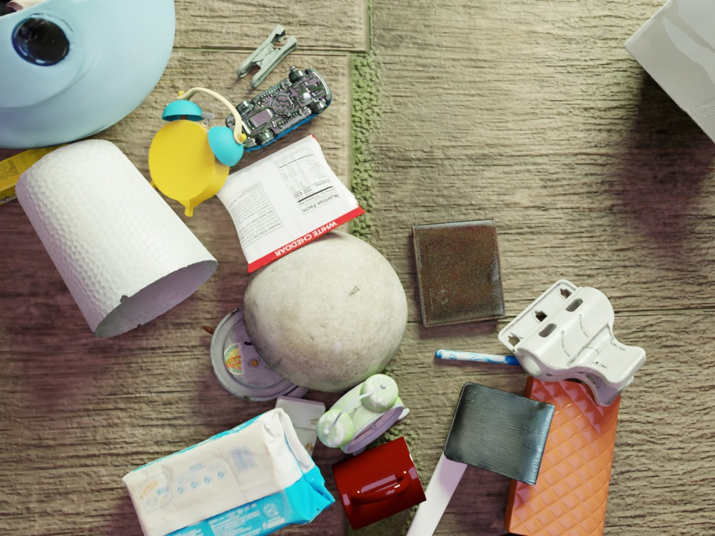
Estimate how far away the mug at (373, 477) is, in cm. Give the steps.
Opposite edges: (340, 499), (416, 469)
Real size ≈ 8.6 cm
Size in the image = √((416 − 340)² + (499 − 469)²) = 82 px
Focal length ≈ 680 px
Depth = focal length × real size ÷ size in the image = 680 × 8.6 ÷ 82 = 71.3 cm
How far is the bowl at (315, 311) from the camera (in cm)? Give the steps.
Opposite edges: (258, 352), (399, 278)
Real size ≈ 16.6 cm
Size in the image = √((399 − 258)² + (352 − 278)²) = 159 px
Depth = focal length × real size ÷ size in the image = 680 × 16.6 ÷ 159 = 71.0 cm
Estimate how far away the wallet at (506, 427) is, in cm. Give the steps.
Opposite edges: (452, 421), (544, 447)
Real size ≈ 10.6 cm
Size in the image = √((544 − 452)² + (447 − 421)²) = 96 px
Depth = focal length × real size ÷ size in the image = 680 × 10.6 ÷ 96 = 75.1 cm
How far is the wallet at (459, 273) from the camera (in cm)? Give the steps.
Opposite edges: (453, 222), (464, 323)
Real size ≈ 11.8 cm
Size in the image = √((464 − 453)² + (323 − 222)²) = 102 px
Depth = focal length × real size ÷ size in the image = 680 × 11.8 ÷ 102 = 78.7 cm
